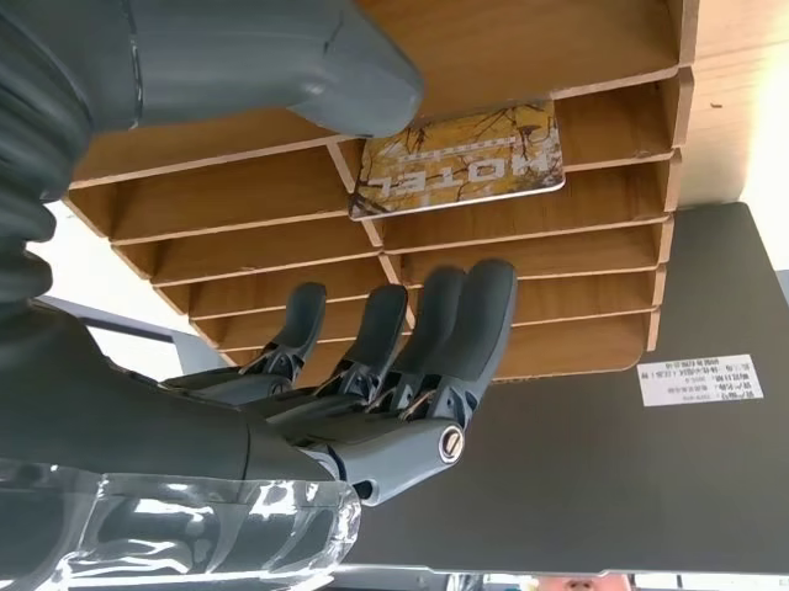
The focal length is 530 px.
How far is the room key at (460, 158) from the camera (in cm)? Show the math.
Actual span: about 5.1 cm
Endpoints: (358, 175), (560, 143)
Apparent span = sqrt((560 - 358)^2 + (175 - 143)^2) = 205 px
Distance = focal length * actual span / apparent span = 530 * 5.1 / 205 = 13.2 cm
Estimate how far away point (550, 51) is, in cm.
13.8
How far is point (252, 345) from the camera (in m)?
0.243
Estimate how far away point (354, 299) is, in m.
0.215
